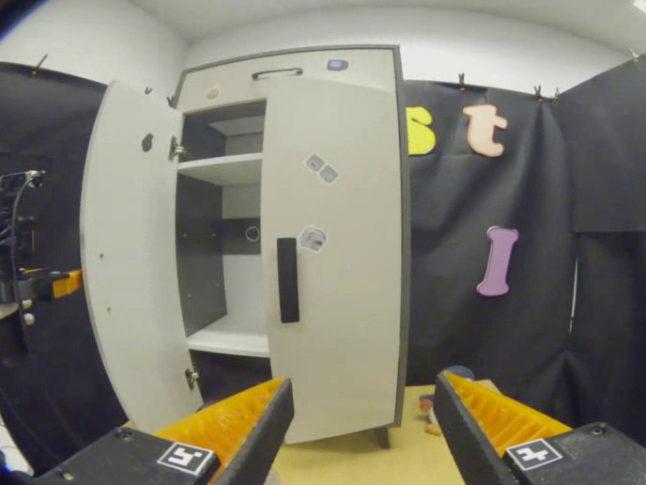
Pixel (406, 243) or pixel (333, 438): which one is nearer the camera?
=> pixel (406, 243)
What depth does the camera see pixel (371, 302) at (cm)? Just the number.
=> 50.5
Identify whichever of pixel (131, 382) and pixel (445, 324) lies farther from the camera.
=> pixel (445, 324)
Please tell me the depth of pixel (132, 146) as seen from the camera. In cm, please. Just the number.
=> 44.7
